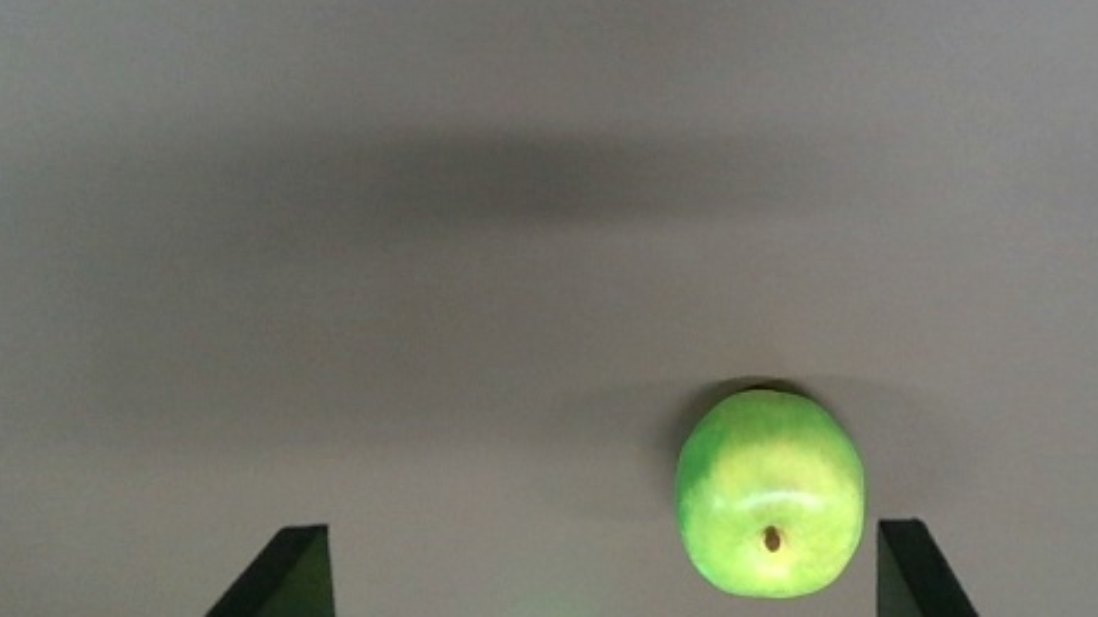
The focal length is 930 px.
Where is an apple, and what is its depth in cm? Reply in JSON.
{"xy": [771, 491], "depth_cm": 36.0}
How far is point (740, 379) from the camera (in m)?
0.410
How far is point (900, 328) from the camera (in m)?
0.395
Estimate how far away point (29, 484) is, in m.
0.453
